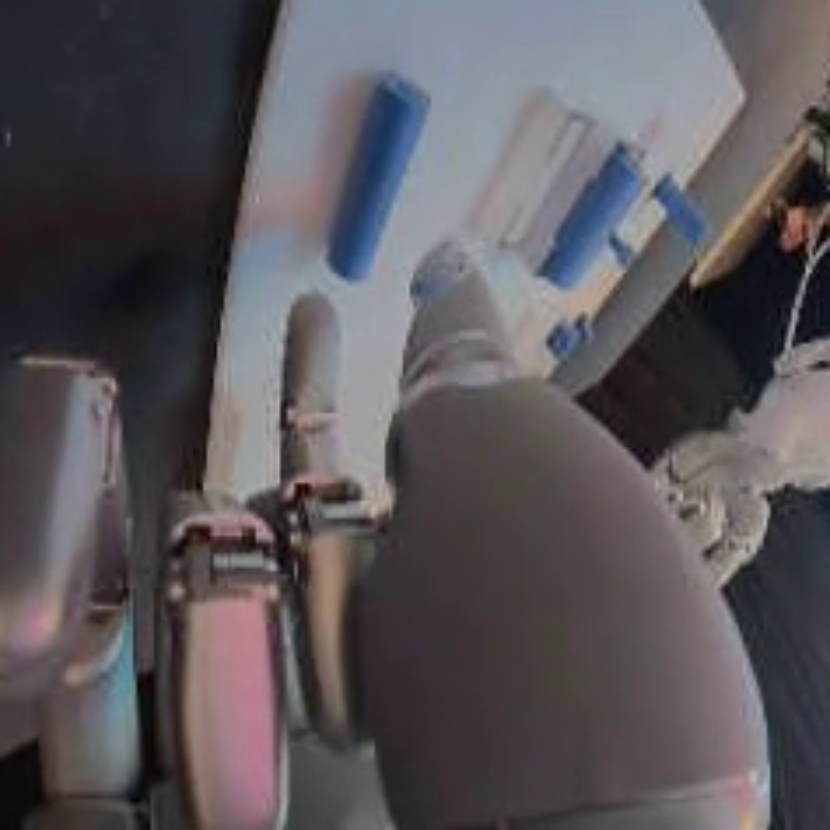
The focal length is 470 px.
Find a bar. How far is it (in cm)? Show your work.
Location: (379, 173)
Endpoints: (336, 276), (407, 82)
Span in pixels = sqrt((407 - 336)^2 + (276 - 82)^2) = 207 px
Real span ≈ 5.0 cm
Depth = focal length * real span / span in pixels = 470 * 5.0 / 207 = 11.4 cm
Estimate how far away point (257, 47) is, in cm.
8.9
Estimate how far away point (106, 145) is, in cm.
8.3
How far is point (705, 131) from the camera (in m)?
0.27
